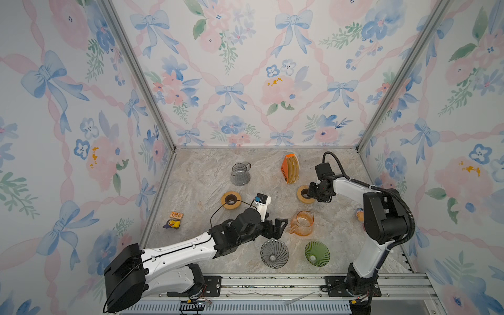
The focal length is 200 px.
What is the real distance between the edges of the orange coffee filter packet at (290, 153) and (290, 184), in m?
0.170
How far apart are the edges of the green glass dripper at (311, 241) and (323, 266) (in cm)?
9.7
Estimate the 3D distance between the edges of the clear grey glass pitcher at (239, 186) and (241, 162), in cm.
12.6
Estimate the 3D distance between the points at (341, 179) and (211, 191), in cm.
63.6
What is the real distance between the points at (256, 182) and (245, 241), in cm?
48.7
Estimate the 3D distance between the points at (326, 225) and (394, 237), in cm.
40.4
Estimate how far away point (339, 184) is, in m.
0.717
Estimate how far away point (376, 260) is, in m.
0.584
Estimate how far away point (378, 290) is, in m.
0.747
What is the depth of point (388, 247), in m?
0.547
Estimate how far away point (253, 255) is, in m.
0.833
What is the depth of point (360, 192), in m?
0.585
